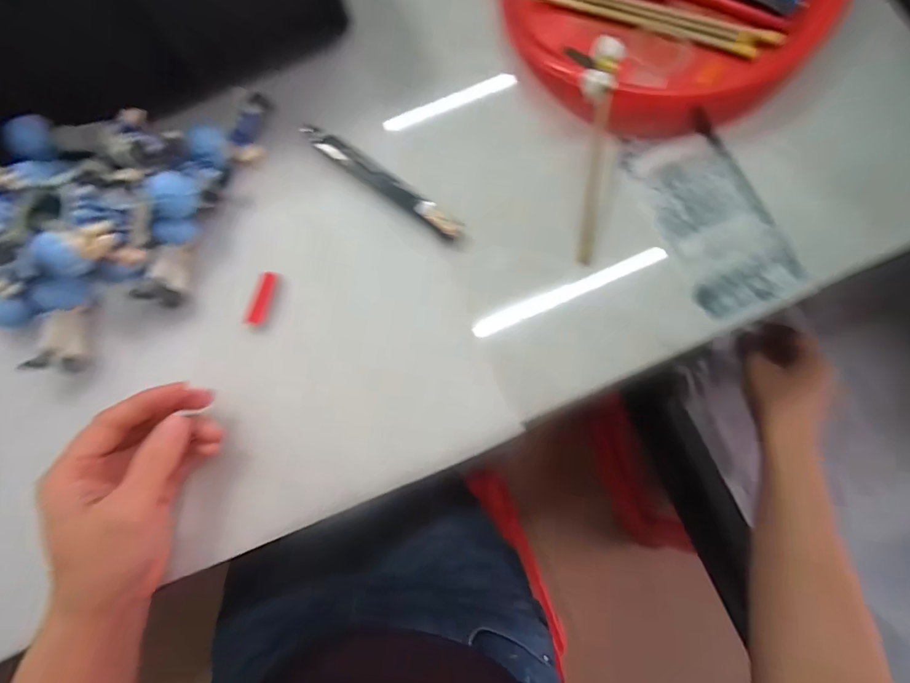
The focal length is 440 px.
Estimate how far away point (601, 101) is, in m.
0.297
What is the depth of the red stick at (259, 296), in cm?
30.1
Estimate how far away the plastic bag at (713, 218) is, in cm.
31.4
